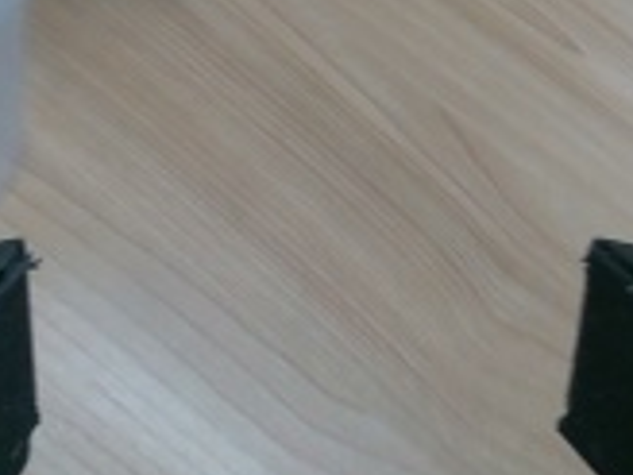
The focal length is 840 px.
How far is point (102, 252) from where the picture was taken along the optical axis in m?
0.225

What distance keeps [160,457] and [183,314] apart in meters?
0.039

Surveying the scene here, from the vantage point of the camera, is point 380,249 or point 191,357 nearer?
point 191,357

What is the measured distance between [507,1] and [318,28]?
0.076 meters

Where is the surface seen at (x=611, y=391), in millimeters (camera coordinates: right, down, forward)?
(32, 17, 94)

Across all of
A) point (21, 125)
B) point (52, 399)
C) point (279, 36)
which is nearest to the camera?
point (52, 399)

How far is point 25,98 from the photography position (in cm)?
23.5

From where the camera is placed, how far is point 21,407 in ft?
0.295

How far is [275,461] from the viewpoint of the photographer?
219 mm

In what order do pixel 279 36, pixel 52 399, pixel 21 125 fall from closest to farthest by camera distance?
1. pixel 52 399
2. pixel 21 125
3. pixel 279 36

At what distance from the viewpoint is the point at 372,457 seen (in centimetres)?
22.8

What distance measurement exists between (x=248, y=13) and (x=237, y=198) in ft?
0.218

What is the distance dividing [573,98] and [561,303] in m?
0.077

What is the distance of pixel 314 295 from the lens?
0.240m

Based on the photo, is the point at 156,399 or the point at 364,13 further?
the point at 364,13

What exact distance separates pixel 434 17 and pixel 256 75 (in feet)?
0.234

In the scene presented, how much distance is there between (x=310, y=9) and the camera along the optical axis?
0.914 feet

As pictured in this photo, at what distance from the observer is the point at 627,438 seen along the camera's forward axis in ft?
0.299

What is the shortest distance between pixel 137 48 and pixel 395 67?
0.279 ft

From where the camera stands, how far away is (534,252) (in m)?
0.270

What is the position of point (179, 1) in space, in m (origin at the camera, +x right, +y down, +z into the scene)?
(-0.044, -0.075, 0.264)

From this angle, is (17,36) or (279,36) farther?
(279,36)

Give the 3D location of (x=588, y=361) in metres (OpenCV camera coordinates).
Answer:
(0.031, 0.014, 0.099)
